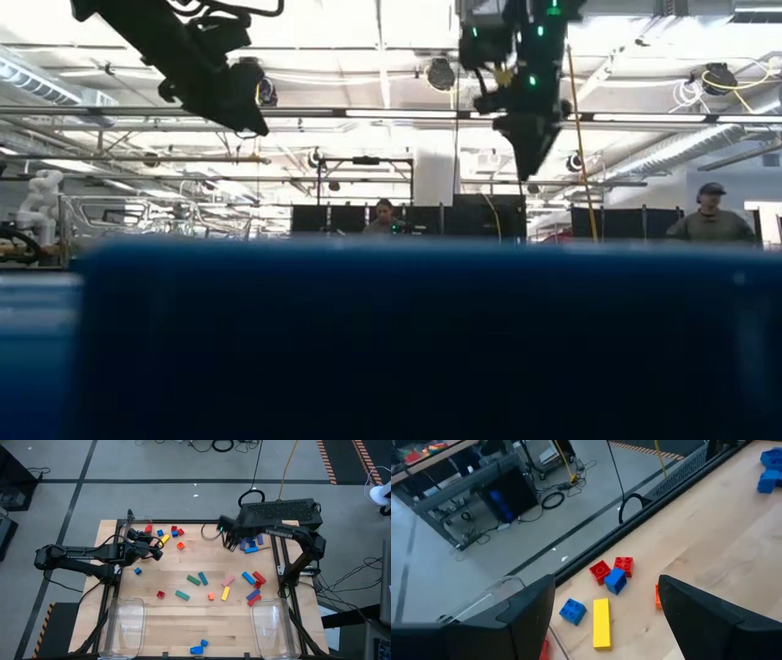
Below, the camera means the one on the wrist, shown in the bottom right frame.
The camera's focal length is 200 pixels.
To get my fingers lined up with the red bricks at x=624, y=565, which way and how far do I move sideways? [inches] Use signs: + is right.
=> 2.0
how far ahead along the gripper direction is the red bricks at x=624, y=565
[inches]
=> 8.7
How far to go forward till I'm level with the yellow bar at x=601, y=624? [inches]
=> 5.8
